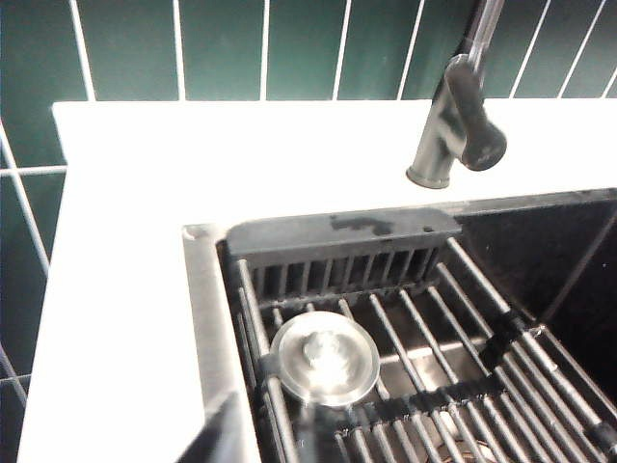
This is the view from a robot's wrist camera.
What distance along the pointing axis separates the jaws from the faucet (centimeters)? 31.0cm.
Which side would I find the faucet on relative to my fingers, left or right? Right.
